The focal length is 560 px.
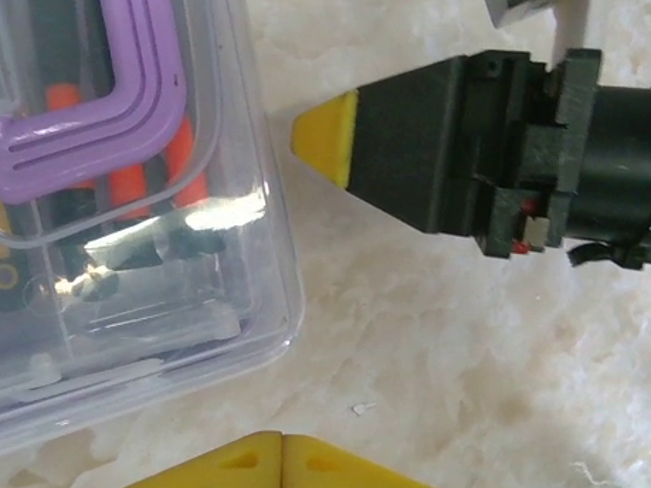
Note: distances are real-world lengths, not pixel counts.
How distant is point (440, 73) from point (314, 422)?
0.196m

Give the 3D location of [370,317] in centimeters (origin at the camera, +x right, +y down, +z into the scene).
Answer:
(2.6, 4.2, 32.2)

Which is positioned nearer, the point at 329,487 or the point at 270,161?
the point at 329,487

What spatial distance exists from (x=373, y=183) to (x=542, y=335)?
0.801ft

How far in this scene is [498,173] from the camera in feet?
0.633

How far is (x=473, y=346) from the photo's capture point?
0.358 meters

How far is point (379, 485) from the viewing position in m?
0.072

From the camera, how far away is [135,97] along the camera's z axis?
0.141m

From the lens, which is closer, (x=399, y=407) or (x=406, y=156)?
(x=406, y=156)

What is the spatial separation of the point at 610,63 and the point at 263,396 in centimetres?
35.2

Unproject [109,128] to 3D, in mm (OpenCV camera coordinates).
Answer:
(-55, -29, 139)

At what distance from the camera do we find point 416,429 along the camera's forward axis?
0.335 m

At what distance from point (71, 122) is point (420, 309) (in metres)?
0.246

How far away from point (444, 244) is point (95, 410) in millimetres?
219

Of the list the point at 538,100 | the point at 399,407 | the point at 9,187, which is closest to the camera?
the point at 9,187

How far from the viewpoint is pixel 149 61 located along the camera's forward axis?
14.0cm

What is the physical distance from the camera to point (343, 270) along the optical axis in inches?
12.35

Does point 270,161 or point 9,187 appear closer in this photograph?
point 9,187

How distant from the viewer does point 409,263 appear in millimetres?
336

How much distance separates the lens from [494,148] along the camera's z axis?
19.3 centimetres

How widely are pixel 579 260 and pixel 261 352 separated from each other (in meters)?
0.154

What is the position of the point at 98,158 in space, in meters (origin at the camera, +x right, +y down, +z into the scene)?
(-0.058, -0.022, 0.138)

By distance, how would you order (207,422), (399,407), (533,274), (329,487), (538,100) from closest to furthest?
1. (329,487)
2. (538,100)
3. (207,422)
4. (399,407)
5. (533,274)
